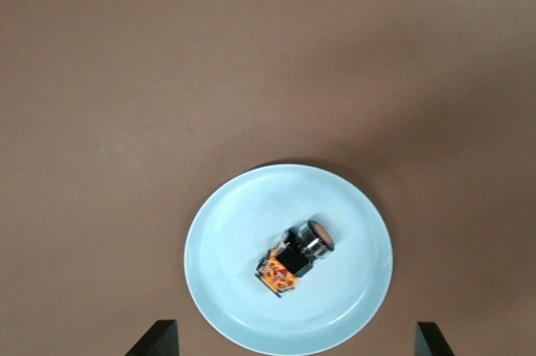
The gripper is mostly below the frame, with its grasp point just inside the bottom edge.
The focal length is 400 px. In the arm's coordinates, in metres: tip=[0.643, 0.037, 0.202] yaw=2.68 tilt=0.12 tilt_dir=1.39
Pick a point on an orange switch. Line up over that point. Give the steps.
Orange switch: pixel (297, 256)
Where the gripper would land: (303, 215)
Gap right in the picture ≈ -0.006 m
Gap up in the picture ≈ -0.030 m
Picture right, in the arm's axes = (cos(yaw), sin(yaw)) = (cos(2.68), sin(2.68)) = (-0.895, 0.445)
Picture up, in the arm's axes = (-sin(yaw), cos(yaw)) = (-0.445, -0.895)
Move = gap right × picture right + gap up × picture up = -0.006 × (-0.895, 0.445) + (-0.030) × (-0.445, -0.895) = (0.019, 0.024) m
New position = tip + move = (0.643, 0.037) + (0.019, 0.024) = (0.662, 0.061) m
Distance to move = √(0.019² + 0.024²) = 0.031 m
Lined up to begin with (within 0.02 m)? 0.031 ≥ 0.02, so no
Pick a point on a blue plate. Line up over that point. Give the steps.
Blue plate: pixel (231, 249)
Where the gripper would land: (303, 215)
Gap right in the picture ≈ -0.067 m
Gap up in the picture ≈ -0.031 m
Picture right, in the arm's axes = (cos(yaw), sin(yaw)) = (cos(2.68), sin(2.68)) = (-0.895, 0.445)
Picture up, in the arm's axes = (-sin(yaw), cos(yaw)) = (-0.445, -0.895)
Move = gap right × picture right + gap up × picture up = -0.067 × (-0.895, 0.445) + (-0.031) × (-0.445, -0.895) = (0.074, -0.002) m
New position = tip + move = (0.643, 0.037) + (0.074, -0.002) = (0.717, 0.035) m
Distance to move = √(0.074² + (-0.002)²) = 0.074 m
Lined up to begin with (within 0.02 m)? 0.074 ≥ 0.02, so no
